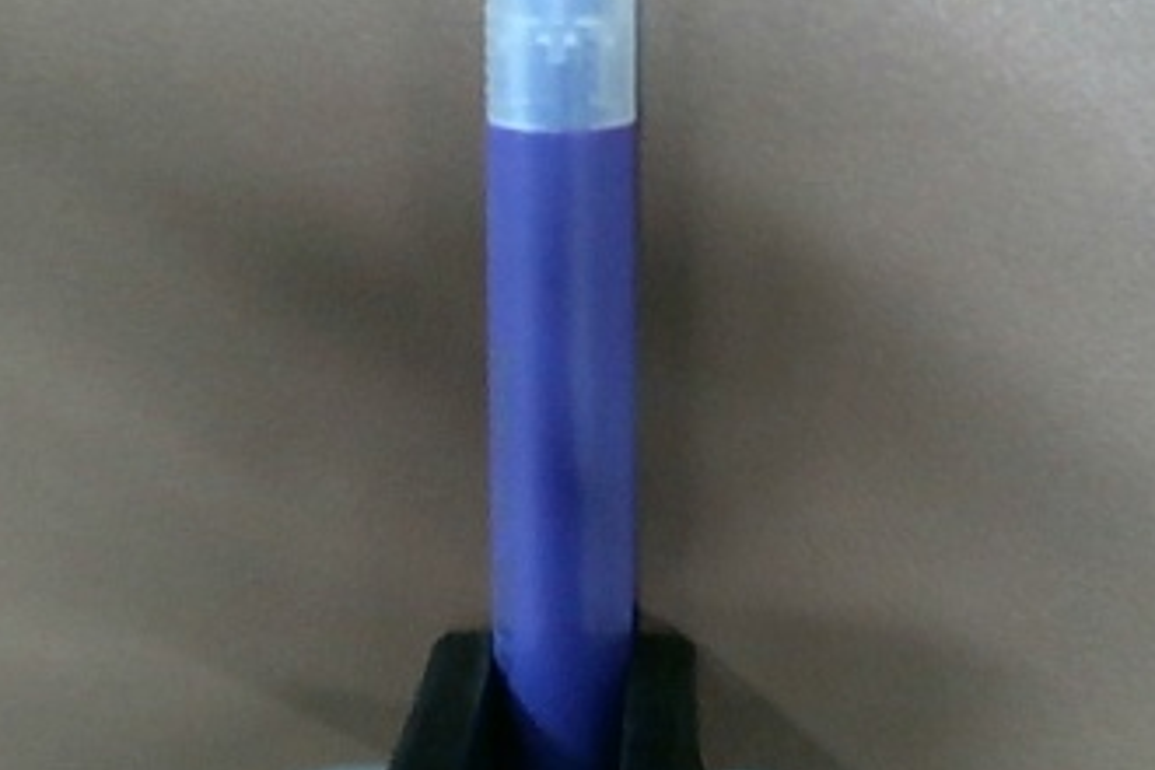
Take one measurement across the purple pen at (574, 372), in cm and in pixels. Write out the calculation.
Real size ≈ 1.4 cm
Endpoints: (491, 372), (635, 372)
Size in the image = 635 - 491 = 144 px
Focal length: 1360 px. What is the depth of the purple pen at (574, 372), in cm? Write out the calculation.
Depth = focal length × real size / size in the image = 1360 × 1.4 / 144 = 13.2 cm
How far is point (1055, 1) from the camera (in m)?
0.135
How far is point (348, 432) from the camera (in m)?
0.147
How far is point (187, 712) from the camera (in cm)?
15.5
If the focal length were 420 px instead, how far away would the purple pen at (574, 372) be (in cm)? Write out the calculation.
Depth = focal length × real size / size in the image = 420 × 1.4 / 144 = 4.1 cm
